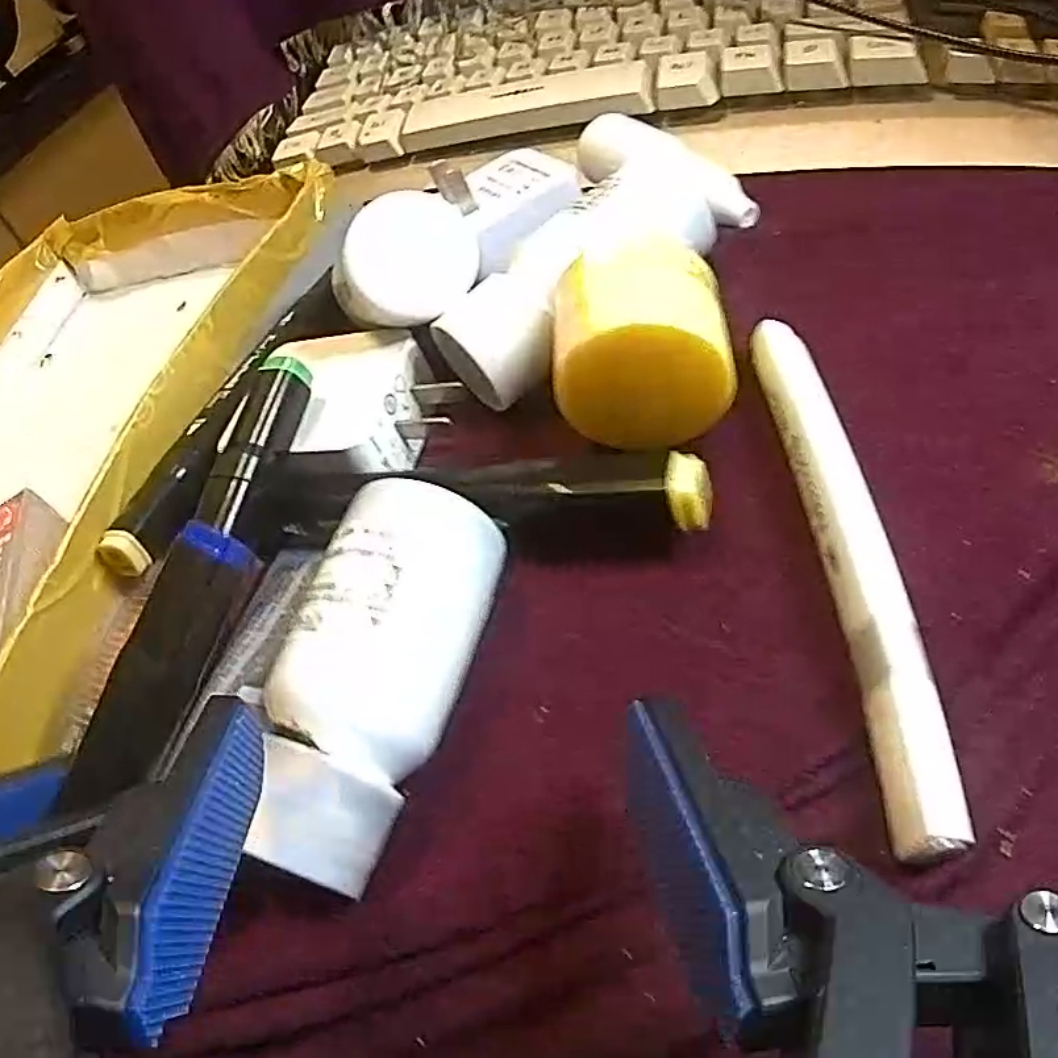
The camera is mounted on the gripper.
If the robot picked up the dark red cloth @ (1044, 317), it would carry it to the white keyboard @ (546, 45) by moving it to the left in the frame.
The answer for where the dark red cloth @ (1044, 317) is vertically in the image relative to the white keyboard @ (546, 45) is down.
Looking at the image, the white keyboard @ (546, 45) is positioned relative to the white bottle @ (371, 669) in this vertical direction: up.
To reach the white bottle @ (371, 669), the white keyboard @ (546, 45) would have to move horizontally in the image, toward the left.
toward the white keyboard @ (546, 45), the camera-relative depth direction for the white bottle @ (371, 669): farther
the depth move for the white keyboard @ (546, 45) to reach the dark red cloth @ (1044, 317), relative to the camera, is closer
